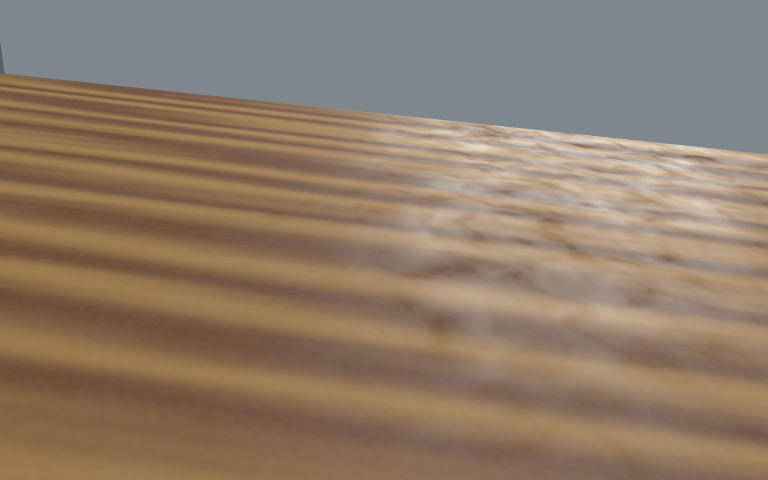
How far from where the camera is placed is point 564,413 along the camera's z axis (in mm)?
208

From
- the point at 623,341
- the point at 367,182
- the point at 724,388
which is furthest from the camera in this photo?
the point at 367,182

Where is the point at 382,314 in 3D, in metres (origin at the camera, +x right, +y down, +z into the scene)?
(-0.001, 0.031, 0.260)

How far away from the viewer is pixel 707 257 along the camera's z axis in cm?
35.6

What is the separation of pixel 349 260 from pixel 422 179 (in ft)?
0.525

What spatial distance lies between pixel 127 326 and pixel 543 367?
158 mm

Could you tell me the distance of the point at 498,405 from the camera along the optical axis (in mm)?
209

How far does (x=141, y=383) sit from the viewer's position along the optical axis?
203 mm

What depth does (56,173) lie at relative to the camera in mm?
391

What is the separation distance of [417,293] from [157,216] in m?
0.155

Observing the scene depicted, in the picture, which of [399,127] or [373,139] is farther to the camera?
[399,127]

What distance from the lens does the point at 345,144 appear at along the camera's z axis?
20.81 inches

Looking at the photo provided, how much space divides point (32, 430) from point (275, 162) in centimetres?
30.2

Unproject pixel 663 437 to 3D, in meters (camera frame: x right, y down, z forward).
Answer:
(0.091, 0.064, 0.201)

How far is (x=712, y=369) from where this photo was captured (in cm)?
24.3

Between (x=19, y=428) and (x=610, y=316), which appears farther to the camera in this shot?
(x=610, y=316)

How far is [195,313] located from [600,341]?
0.165m

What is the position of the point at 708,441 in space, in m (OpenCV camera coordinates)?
(0.105, 0.066, 0.201)

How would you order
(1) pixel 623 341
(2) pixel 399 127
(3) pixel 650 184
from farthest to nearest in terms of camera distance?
(2) pixel 399 127 → (3) pixel 650 184 → (1) pixel 623 341

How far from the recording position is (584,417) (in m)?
0.207

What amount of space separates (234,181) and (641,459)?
30.0cm

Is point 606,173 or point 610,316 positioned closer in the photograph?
point 610,316

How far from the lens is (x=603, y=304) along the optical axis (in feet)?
0.943
